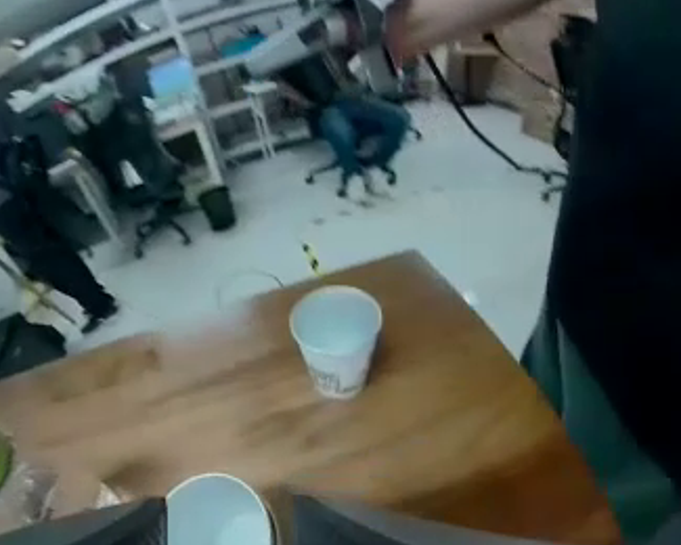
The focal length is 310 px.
(1) How much farther away does the spot at pixel [411, 191] sit than the spot at pixel [386, 430]? No need to be exact. Write numbers in words.
Solution: six feet
(2) Quick sanity check: the spot at pixel [185, 227] more than 17 feet out from the camera? Yes or no?
Solution: no
(3) distance the spot at pixel [279, 455] and the spot at pixel [411, 191]
No need to be exact. Write numbers in words.
Solution: seven feet
(4) What depth does the camera see the spot at pixel [22, 286] at? No need to be exact. Write numbers in words.
Solution: four feet
(5) Estimate depth: the spot at pixel [116, 284]. No need to be exact. Write numbers in words.
Solution: six feet
(6) how far apart the spot at pixel [386, 430] and the spot at pixel [116, 284]
No need to be exact. Write numbers in words.
Solution: seven feet
(7) Out of the spot at pixel [279, 455] and the spot at pixel [399, 323], which one is the farther away?
Solution: the spot at pixel [399, 323]
